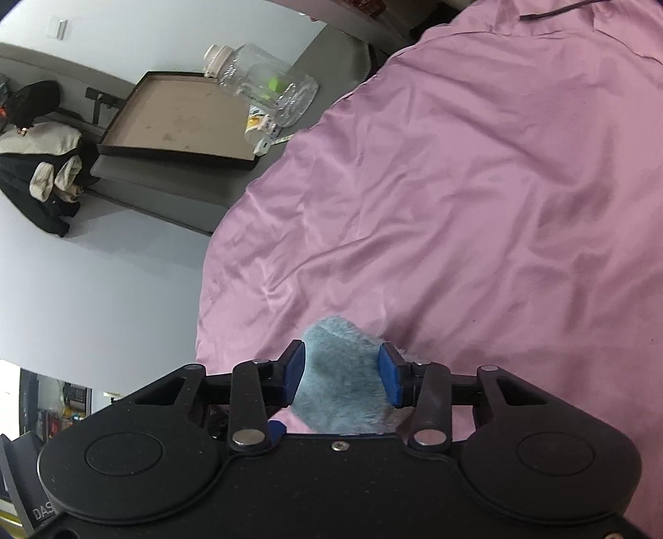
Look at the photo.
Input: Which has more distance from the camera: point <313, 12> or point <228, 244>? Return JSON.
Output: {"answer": "point <228, 244>"}
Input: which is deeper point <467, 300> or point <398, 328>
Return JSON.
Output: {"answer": "point <398, 328>"}
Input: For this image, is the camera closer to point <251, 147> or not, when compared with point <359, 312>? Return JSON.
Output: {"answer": false}
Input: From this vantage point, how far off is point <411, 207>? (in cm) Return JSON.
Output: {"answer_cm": 22.4}
